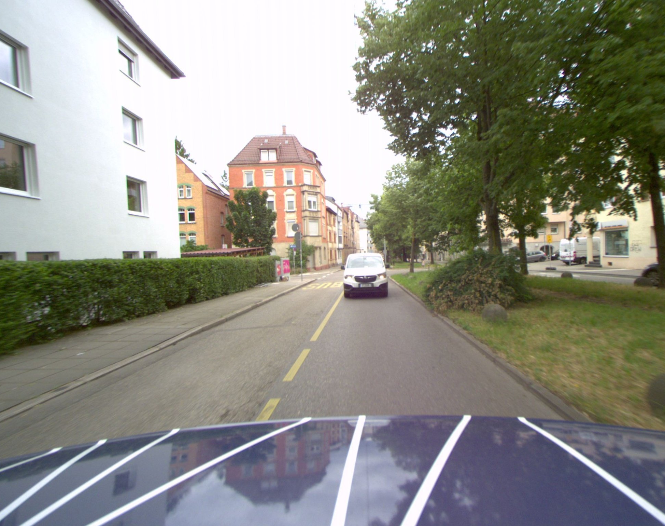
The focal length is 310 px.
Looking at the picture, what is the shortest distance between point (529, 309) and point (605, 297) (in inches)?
103

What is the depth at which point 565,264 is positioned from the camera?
2860 cm

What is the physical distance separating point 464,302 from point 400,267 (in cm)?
2822

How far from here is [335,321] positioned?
27.9 ft

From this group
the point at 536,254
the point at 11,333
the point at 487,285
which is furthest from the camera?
the point at 536,254

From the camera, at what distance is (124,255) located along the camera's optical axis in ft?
44.5

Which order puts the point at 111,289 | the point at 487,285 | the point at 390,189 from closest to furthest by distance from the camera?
the point at 487,285 → the point at 111,289 → the point at 390,189

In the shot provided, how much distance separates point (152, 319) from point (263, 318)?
3175 mm

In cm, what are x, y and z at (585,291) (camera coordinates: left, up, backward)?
(-801, -87, -901)

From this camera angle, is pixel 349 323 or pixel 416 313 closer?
pixel 349 323

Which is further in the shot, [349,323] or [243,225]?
[243,225]

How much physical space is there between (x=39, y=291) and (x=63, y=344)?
51.5 inches

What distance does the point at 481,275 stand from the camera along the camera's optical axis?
777 centimetres

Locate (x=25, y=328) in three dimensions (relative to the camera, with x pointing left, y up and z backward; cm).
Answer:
(557, -119, -634)

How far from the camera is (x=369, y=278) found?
502 inches

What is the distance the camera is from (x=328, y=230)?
53.1 metres

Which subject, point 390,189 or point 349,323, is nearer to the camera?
point 349,323

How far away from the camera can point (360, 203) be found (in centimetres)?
3083

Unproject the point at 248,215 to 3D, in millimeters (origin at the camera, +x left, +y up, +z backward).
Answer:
(6156, 3603, -24155)

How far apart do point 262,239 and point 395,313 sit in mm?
18090

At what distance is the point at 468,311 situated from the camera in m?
7.43

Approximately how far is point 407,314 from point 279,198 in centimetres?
3379

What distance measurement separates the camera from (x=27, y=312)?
657 cm
